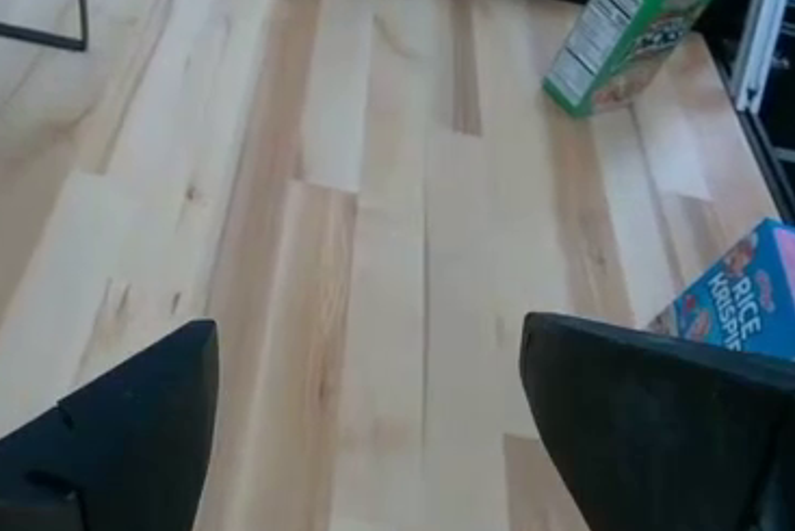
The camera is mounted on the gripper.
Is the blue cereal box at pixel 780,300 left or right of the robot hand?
I'd say right.

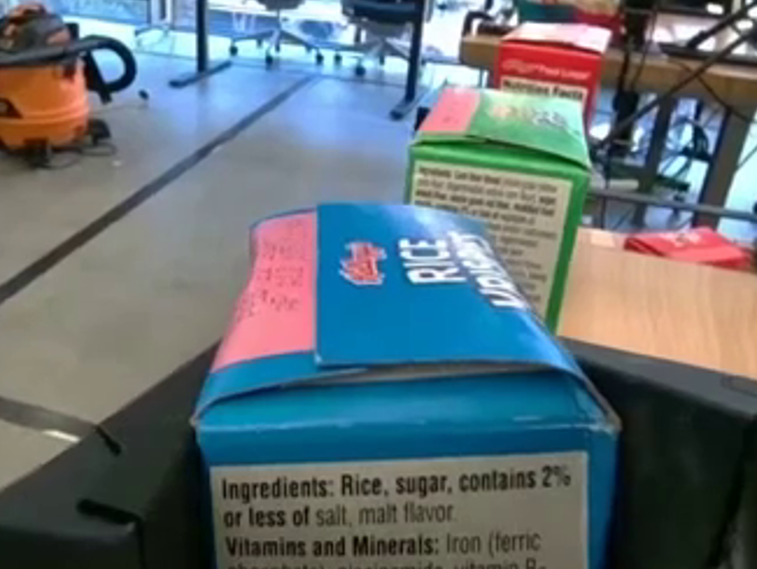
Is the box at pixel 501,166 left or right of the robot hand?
I'd say right.

